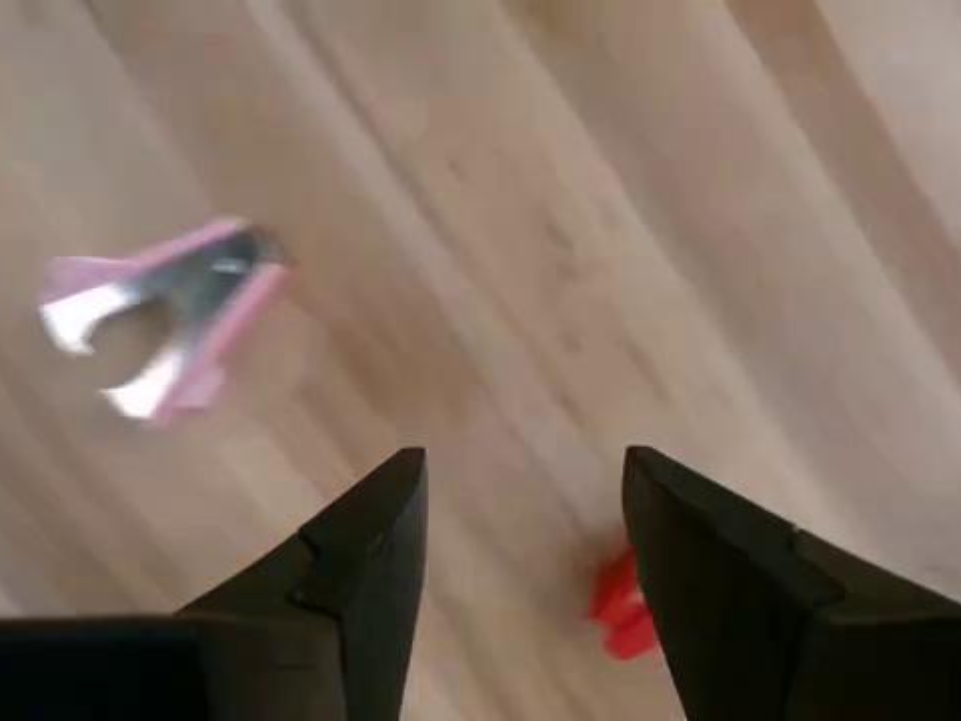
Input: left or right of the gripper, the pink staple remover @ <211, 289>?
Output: left
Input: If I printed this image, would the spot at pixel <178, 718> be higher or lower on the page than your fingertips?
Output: lower
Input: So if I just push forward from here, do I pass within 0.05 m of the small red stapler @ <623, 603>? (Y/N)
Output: N
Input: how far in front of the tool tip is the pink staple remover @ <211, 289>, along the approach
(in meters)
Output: 0.08
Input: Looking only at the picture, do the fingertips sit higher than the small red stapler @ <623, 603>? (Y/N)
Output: Y
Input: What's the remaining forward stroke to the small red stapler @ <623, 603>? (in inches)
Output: 2
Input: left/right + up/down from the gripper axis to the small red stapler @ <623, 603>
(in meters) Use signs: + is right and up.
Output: [0.03, -0.07]
